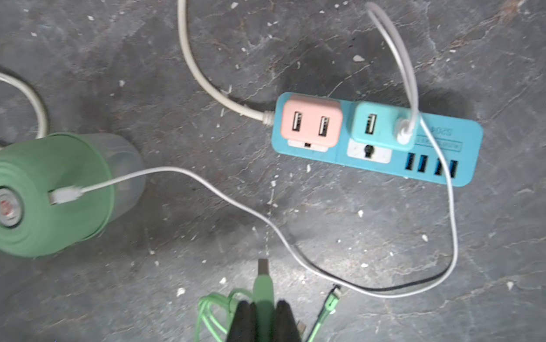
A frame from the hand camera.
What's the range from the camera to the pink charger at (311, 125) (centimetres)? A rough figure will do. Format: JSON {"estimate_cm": 20}
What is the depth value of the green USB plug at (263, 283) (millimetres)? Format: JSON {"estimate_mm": 97}
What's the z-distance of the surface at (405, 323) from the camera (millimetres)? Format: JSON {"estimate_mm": 292}
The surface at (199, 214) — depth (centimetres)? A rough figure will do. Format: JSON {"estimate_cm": 31}
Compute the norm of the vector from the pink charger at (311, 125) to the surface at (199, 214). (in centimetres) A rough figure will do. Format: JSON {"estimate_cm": 17}
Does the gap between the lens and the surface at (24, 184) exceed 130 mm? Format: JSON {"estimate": true}
